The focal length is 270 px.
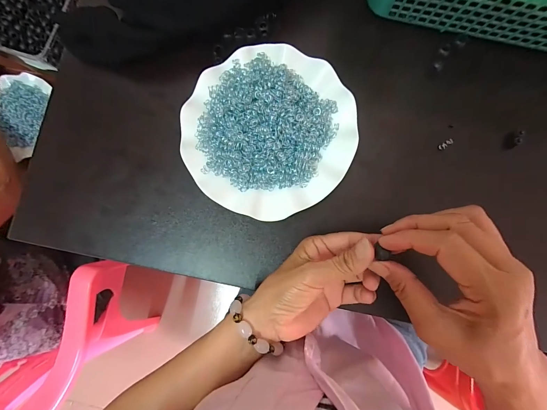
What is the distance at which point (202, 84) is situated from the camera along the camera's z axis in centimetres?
30.0

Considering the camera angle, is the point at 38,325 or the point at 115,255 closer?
the point at 115,255

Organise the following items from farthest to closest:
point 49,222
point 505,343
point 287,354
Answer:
point 49,222
point 287,354
point 505,343

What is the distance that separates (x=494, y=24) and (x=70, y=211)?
49.8 cm

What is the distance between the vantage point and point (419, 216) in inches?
8.08

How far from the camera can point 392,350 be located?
13.55 inches

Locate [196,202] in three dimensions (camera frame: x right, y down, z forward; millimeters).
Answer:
(-89, -3, 313)

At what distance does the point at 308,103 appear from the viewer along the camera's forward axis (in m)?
0.29

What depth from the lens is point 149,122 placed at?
329 mm

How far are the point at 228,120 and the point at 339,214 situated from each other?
0.15 metres

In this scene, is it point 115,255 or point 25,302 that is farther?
point 25,302

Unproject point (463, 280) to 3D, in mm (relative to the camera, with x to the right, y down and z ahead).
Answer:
(119, 48, 171)

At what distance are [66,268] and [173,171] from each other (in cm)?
48.1

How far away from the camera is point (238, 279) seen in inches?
11.61

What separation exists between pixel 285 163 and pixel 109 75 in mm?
241

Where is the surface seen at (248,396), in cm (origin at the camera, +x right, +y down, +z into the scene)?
(-1.7, 13.6, 19.3)

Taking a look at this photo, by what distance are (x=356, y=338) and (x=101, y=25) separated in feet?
1.58

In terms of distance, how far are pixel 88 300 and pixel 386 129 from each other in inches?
24.57

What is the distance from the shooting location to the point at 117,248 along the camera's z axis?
12.23 inches

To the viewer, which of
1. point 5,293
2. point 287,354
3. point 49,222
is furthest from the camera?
point 5,293

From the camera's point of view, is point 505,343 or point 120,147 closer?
point 505,343

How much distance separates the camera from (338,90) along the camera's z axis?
0.29 meters

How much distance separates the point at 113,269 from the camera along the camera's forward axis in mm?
634
